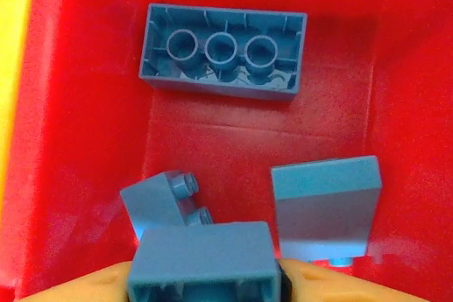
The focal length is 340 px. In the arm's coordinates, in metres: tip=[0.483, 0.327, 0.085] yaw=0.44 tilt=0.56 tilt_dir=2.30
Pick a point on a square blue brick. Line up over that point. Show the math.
Square blue brick: pixel (204, 286)
Spot straight below the gripper: (209, 276)
Offset right in the image: about 0.002 m
Offset up in the image: about 0.002 m
Image right, in the arm's axes = (cos(yaw), sin(yaw)) = (cos(0.44), sin(0.44)) = (0.905, 0.426)
Image up, in the arm's axes = (-sin(yaw), cos(yaw)) = (-0.426, 0.905)
Move = offset right * image right + offset up * image up = 0.002 * (0.905, 0.426) + 0.002 * (-0.426, 0.905) = (0.001, 0.003) m
Target = tip + move = (0.483, 0.327) + (0.001, 0.003) = (0.484, 0.330) m
Distance to move = sqrt(0.001^2 + 0.003^2) = 0.003 m
Lined up to begin with (within 0.02 m)? 0.003 < 0.02, so yes
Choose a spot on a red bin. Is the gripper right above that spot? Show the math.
Red bin: pixel (75, 111)
Spot straight below the gripper: (209, 276)
Offset right in the image: about -0.039 m
Offset up in the image: about 0.047 m
Image right, in the arm's axes = (cos(yaw), sin(yaw)) = (cos(0.44), sin(0.44)) = (0.905, 0.426)
Image up, in the arm's axes = (-sin(yaw), cos(yaw)) = (-0.426, 0.905)
Move = offset right * image right + offset up * image up = -0.039 * (0.905, 0.426) + 0.047 * (-0.426, 0.905) = (-0.055, 0.026) m
Target = tip + move = (0.483, 0.327) + (-0.055, 0.026) = (0.428, 0.353) m
Distance to move = sqrt((-0.055)^2 + 0.026^2) = 0.061 m
Lined up (within 0.02 m)? 0.061 >= 0.02, so no
